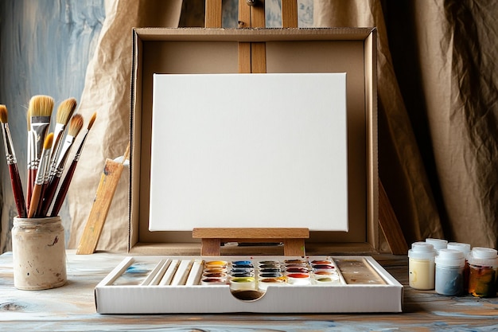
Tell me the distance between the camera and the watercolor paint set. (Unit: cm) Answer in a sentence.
Along the camera's viewing axis, the watercolor paint set is 100.2 centimetres out.

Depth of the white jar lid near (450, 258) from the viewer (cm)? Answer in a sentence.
By my estimate, the white jar lid near (450, 258) is 103.4 centimetres from the camera.

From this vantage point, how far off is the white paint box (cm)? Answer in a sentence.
By my estimate, the white paint box is 96.5 centimetres from the camera.

